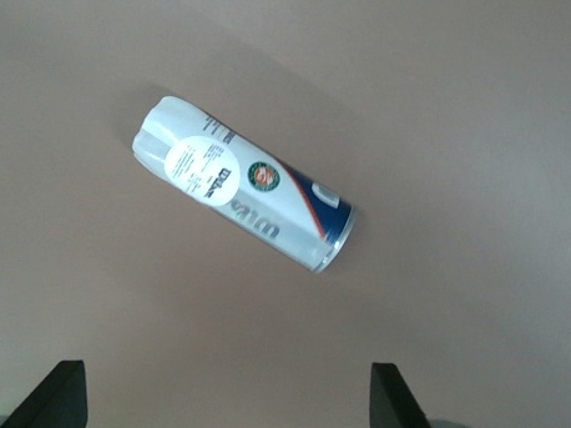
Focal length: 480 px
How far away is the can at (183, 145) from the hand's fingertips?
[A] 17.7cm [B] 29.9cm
[B] 29.9cm
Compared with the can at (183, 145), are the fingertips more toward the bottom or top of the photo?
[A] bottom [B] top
[A] bottom
